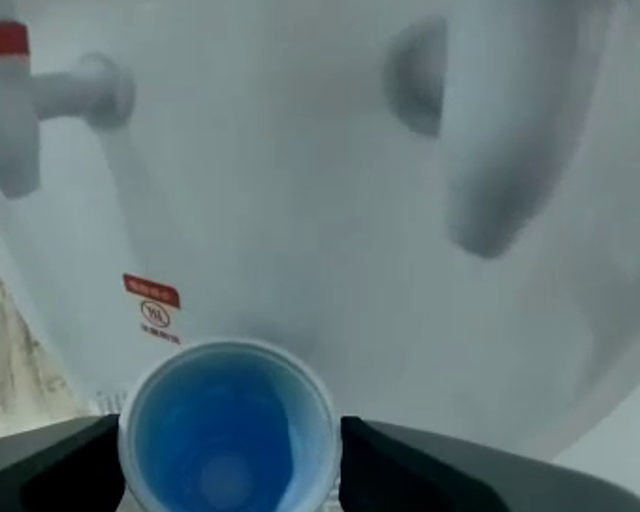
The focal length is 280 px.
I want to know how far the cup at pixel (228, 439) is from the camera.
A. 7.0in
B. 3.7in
B

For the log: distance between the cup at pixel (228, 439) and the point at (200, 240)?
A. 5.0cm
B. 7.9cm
B

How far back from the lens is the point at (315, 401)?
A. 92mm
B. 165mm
A

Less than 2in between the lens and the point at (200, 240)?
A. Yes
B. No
B

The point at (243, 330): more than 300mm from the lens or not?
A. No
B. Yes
A

